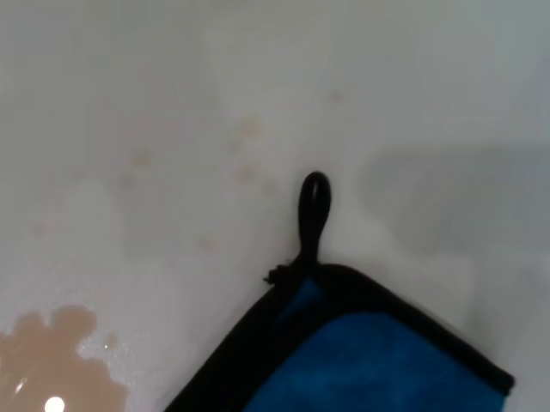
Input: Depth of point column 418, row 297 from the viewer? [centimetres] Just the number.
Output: 24.7
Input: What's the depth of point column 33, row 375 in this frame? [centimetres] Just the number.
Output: 21.6
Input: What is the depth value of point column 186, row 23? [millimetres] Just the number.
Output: 247
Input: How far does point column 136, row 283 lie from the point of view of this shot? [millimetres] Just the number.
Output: 226
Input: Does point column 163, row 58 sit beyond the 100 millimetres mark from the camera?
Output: Yes.
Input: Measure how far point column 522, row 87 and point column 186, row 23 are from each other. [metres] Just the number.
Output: 0.172
